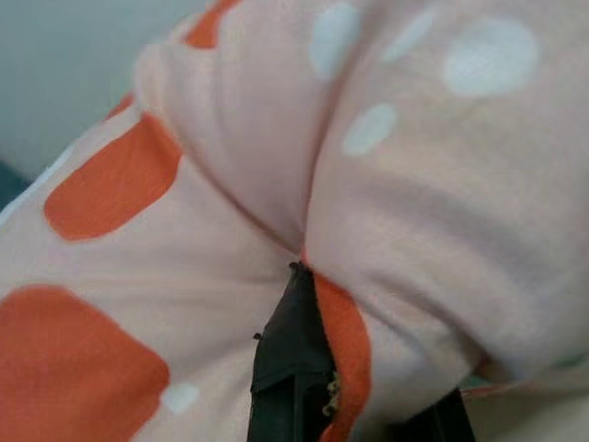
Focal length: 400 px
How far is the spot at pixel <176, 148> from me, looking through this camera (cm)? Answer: 10.9 centimeters
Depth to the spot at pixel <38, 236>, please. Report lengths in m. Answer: 0.114 meters
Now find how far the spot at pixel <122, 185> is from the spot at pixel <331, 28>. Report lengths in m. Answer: 0.071 meters
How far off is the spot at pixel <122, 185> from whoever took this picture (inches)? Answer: 4.4 inches
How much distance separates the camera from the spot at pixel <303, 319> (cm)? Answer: 7.0 centimeters
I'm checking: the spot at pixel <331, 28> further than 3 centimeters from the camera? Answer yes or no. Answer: yes
